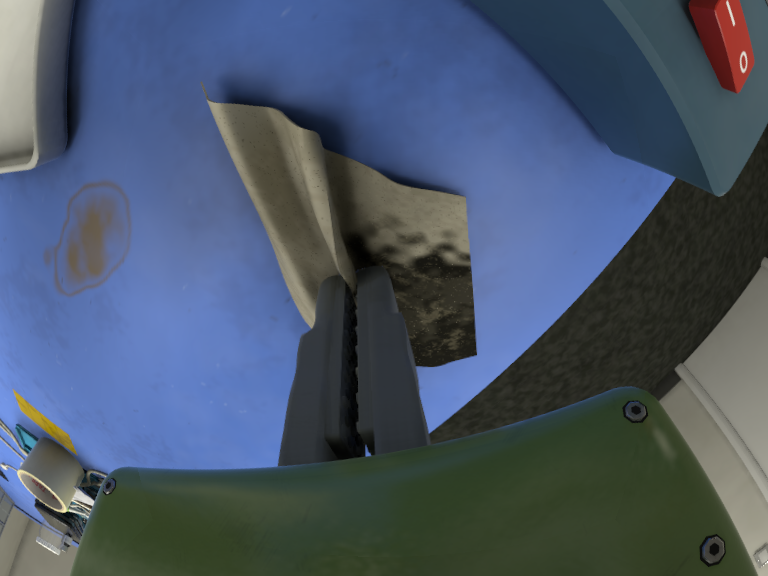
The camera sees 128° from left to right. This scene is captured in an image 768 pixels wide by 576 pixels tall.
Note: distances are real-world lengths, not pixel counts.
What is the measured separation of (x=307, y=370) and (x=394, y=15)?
0.11m

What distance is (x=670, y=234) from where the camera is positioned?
0.97 meters

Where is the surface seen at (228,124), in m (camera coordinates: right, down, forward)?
(-0.043, -0.046, 0.081)

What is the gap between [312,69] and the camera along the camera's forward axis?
9.0cm

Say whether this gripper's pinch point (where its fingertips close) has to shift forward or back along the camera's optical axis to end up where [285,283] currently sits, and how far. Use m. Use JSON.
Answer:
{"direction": "back", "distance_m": 0.018}

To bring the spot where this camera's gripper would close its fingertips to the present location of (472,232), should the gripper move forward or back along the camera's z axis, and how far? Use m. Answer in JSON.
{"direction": "back", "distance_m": 0.024}

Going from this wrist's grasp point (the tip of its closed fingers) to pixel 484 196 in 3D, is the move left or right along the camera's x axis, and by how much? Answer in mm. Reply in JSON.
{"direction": "right", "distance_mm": 46}

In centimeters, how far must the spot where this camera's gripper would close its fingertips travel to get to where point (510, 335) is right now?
7.4

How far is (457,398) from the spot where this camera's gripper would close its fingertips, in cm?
8.3

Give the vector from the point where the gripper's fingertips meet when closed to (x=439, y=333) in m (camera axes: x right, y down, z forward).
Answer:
(0.034, 0.025, -0.006)

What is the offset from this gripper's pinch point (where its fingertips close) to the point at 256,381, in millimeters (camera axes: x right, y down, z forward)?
(-51, 52, 8)

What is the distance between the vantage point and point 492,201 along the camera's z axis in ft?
0.38

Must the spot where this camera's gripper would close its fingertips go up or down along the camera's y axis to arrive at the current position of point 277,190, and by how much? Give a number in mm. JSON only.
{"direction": "up", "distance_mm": 24}

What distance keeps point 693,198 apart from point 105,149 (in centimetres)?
155.0

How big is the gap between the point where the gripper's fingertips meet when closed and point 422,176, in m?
0.05

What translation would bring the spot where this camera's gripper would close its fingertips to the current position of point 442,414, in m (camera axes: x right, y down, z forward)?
(0.042, 0.075, 0.028)

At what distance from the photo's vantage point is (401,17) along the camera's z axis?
0.08 m

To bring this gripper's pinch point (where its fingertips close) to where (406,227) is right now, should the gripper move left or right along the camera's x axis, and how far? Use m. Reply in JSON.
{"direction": "right", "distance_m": 0.018}

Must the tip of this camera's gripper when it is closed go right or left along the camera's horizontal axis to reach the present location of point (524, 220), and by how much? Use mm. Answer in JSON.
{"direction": "right", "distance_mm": 64}

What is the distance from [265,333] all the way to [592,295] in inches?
49.11
